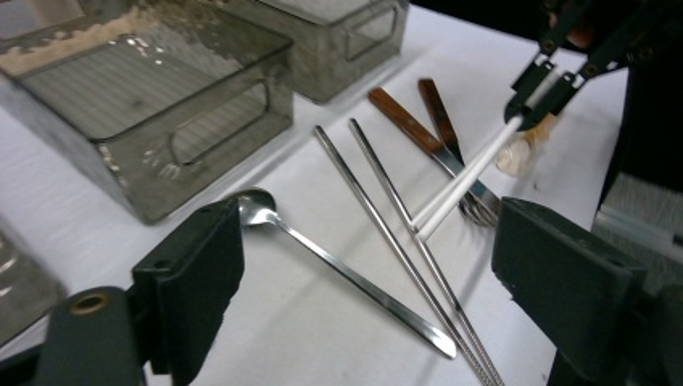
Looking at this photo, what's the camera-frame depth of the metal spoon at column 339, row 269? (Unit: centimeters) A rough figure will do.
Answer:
21 cm
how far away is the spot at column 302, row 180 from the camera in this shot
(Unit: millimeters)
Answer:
270 mm
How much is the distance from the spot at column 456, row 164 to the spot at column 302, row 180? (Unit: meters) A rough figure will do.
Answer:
0.12 m
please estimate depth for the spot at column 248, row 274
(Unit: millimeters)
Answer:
216 mm
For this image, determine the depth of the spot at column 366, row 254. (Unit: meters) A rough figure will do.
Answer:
0.23 m
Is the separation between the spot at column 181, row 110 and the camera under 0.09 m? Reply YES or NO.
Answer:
NO
